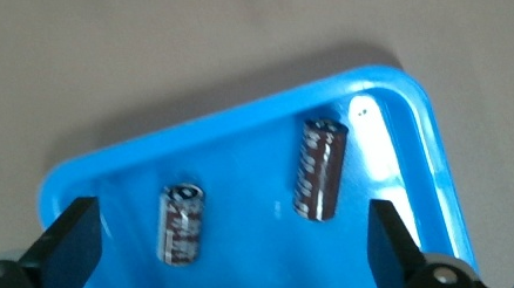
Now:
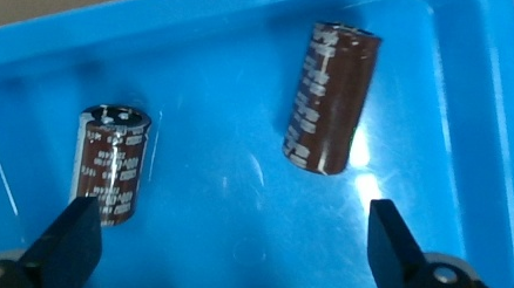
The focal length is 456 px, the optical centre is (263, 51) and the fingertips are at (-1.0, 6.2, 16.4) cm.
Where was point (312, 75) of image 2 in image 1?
[305, 158]
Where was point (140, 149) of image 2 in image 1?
[200, 215]
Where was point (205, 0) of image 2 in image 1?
[233, 121]
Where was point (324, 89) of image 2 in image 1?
[313, 168]
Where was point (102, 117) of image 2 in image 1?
[174, 196]
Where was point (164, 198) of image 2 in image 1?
[219, 243]
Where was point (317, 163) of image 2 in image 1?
[315, 214]
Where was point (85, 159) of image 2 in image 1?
[166, 224]
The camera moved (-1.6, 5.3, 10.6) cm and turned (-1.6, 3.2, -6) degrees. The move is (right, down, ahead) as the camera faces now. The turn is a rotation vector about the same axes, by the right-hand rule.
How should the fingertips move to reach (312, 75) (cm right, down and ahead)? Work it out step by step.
Same point in image 1: (305, 158)
Lens distortion: small
With the camera's turn undone = (305, 158) rotated by (1.6, -3.2, 6) degrees = (269, 147)
Shift in y = 147 - 75 = 72 px
Pixels from centre = 147 - 51 = 96 px
Depth = (focal length × move down - pixels from centre × move ahead) / shift = (456 × 5.3 - 96 × 10.6) / 72 = (2416.8 - 1017.6) / 72 = 1399.2 / 72 = 19.4 cm
Right of the camera = (x - centre x) × depth / focal length = (312 - 263) × 19.4 / 456 = 2.1 cm
Down from the camera = (y - centre y) × depth / focal length = (75 - 51) × 19.4 / 456 = 1.0 cm
Offset = (right, down, depth) - fingertips = (2.1, 1.0, 19.4) - (-1.0, 6.2, 16.4) = (3.1, -5.2, 3.0) cm
Would closing now pinch that exact spot? no
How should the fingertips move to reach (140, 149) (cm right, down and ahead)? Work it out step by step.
Same point in image 1: (200, 215)
Lens distortion: small
With the camera's turn undone = (200, 215) rotated by (1.6, -3.2, 6) degrees = (158, 194)
Shift in y = 194 - 149 = 45 px
Pixels from centre = 194 - 51 = 143 px
Depth = (focal length × move down - pixels from centre × move ahead) / shift = (456 × 5.3 - 143 × 10.6) / 45 = (2416.8 - 1515.8) / 45 = 901 / 45 = 20.0 cm
Right of the camera = (x - centre x) × depth / focal length = (140 - 263) × 20.0 / 456 = -5.4 cm
Down from the camera = (y - centre y) × depth / focal length = (149 - 51) × 20.0 / 456 = 4.3 cm
Offset = (right, down, depth) - fingertips = (-5.4, 4.3, 20.0) - (-1.0, 6.2, 16.4) = (-4.4, -1.9, 3.6) cm
Would closing now pinch that exact spot? no
